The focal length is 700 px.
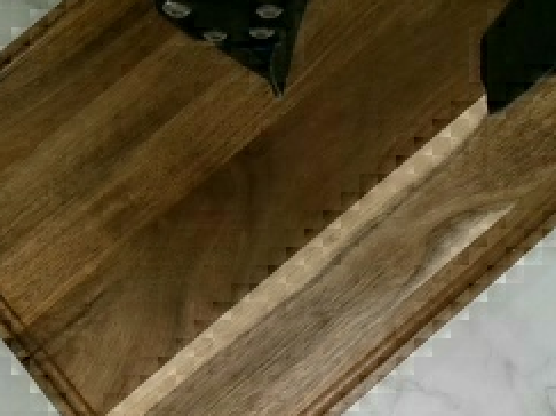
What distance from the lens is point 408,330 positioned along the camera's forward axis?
1.429 ft

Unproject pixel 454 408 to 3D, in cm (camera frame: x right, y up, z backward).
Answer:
(10.7, -12.2, -43.4)

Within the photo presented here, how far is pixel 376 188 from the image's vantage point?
445 millimetres

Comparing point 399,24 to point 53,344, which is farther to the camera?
point 399,24

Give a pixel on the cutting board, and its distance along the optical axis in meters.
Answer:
[236,252], 0.437 meters

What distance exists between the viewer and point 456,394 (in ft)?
1.428

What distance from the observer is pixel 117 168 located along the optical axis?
17.55 inches

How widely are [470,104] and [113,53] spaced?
231 mm

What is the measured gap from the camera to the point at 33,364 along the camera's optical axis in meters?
0.424

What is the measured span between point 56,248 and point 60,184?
0.135 ft

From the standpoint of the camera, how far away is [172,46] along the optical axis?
459 mm

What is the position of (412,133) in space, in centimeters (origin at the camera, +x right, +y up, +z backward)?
(8.5, 4.7, -45.0)

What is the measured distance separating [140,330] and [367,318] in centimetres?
13.9

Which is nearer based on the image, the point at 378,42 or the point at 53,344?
the point at 53,344

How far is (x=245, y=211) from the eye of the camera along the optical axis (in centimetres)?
44.1

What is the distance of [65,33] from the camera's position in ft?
1.515

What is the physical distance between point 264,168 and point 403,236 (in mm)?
97
